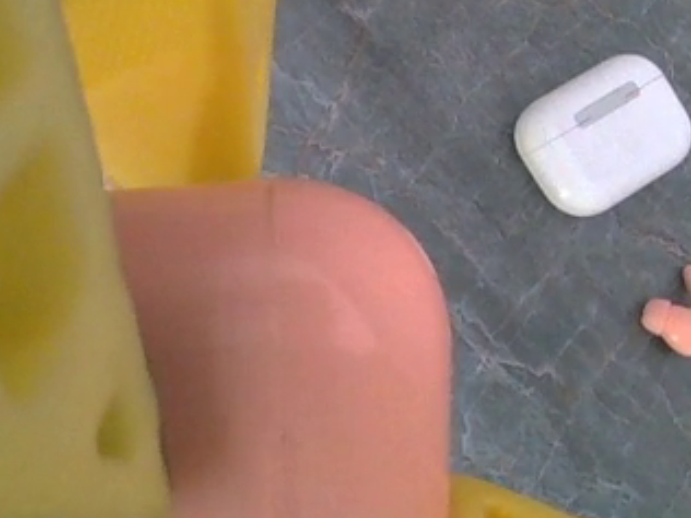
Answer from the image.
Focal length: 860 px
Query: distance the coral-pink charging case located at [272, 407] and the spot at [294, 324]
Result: roughly 0.3 in
